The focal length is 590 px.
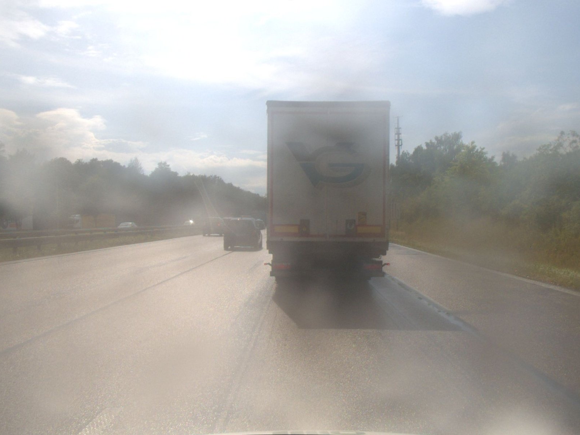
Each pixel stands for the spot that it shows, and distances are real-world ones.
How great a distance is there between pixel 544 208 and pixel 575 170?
278 centimetres

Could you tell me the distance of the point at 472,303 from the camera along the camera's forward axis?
1077 cm

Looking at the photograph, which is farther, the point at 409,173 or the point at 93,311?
the point at 409,173

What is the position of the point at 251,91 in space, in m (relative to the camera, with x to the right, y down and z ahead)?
(-0.79, -2.45, 11.90)

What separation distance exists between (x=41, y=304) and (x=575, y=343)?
8.39 meters

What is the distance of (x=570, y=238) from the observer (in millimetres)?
28287

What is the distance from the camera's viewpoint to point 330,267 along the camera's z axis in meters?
12.3

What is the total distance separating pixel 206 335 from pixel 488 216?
4235cm

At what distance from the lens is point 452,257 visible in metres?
23.6

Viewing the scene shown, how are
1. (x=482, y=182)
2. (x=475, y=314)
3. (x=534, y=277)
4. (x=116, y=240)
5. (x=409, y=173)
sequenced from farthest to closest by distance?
(x=482, y=182) → (x=116, y=240) → (x=534, y=277) → (x=409, y=173) → (x=475, y=314)

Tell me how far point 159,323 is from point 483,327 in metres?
4.65

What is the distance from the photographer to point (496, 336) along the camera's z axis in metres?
7.81

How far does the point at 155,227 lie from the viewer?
4211cm

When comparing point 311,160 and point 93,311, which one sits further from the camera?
point 311,160

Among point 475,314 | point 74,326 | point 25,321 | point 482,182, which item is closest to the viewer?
point 74,326

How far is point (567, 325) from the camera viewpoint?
28.0ft

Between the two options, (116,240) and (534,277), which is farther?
(116,240)

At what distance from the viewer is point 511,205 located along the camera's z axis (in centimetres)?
3937

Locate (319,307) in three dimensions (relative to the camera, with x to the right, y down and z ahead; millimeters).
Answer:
(501, 1477, 10110)

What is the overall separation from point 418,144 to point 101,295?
6.91 metres

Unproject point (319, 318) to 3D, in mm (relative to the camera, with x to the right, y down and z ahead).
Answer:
(449, 1472, 9000)

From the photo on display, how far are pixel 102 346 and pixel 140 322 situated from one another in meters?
1.49

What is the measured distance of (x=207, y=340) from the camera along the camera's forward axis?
7.27m
